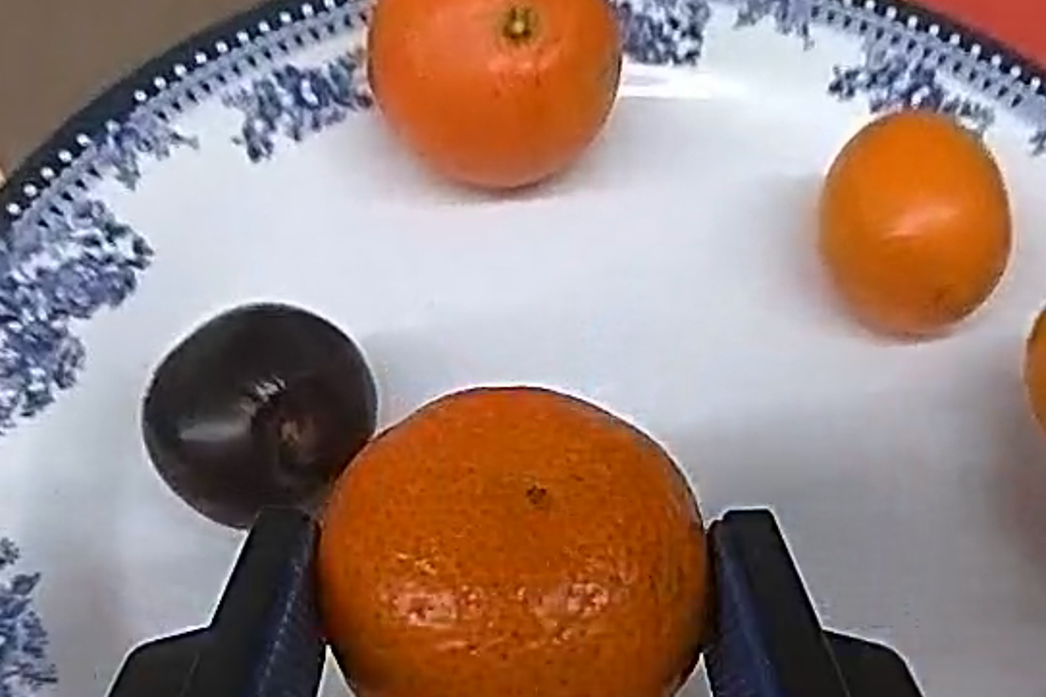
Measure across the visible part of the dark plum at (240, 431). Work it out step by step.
True size ≈ 2.9 cm
Edge pixels: (185, 501), (329, 322)
Size in pixels = √((329 − 185)² + (501 − 322)²) = 230 px
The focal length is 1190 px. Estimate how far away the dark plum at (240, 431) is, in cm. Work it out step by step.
Distance = focal length × true size / size in pixels = 1190 × 2.9 / 230 = 15.0 cm
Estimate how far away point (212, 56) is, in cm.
20.0
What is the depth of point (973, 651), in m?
0.142
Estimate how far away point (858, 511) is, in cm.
15.6
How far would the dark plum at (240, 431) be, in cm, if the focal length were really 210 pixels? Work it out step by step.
Distance = focal length × true size / size in pixels = 210 × 2.9 / 230 = 2.6 cm
